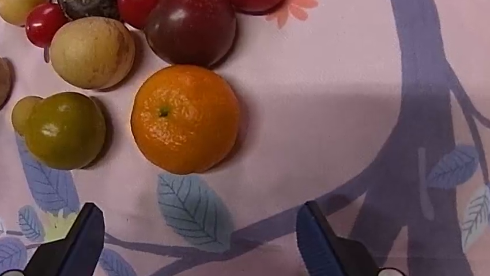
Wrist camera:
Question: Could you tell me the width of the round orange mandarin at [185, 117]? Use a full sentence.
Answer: The width across the round orange mandarin at [185, 117] works out to 4.4 cm.

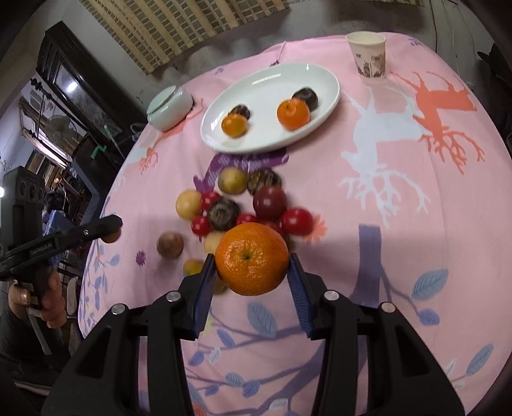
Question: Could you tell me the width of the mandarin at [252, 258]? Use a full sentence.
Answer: The width across the mandarin at [252, 258] works out to 4.2 cm.

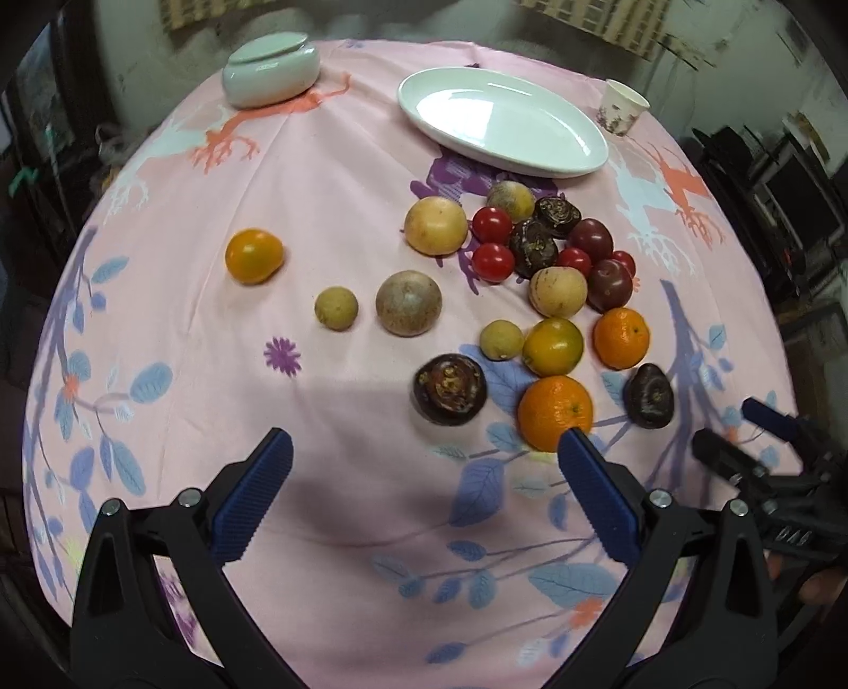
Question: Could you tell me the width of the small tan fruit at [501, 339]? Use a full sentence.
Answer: The width across the small tan fruit at [501, 339] works out to 2.9 cm.

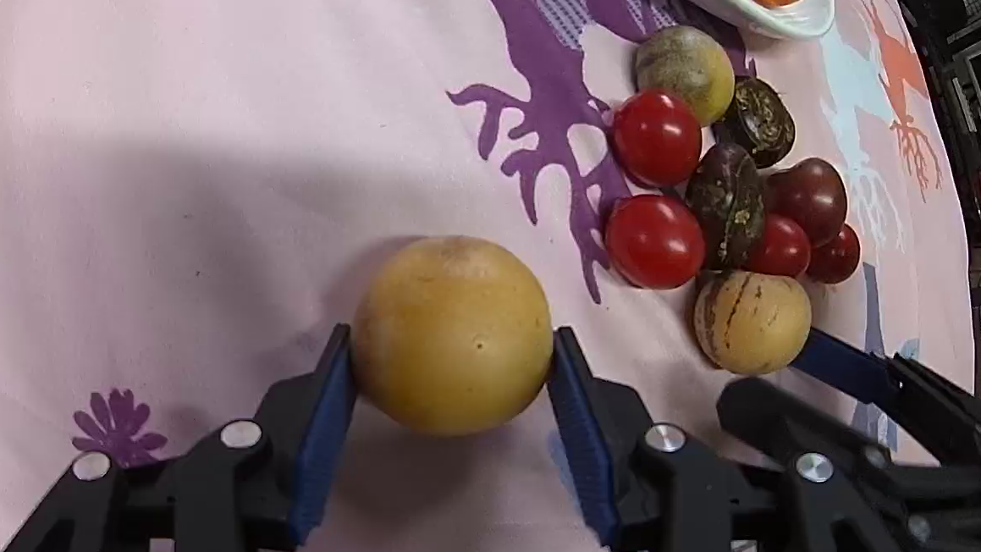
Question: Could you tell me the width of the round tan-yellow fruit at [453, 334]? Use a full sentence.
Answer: The width across the round tan-yellow fruit at [453, 334] works out to 4.3 cm.

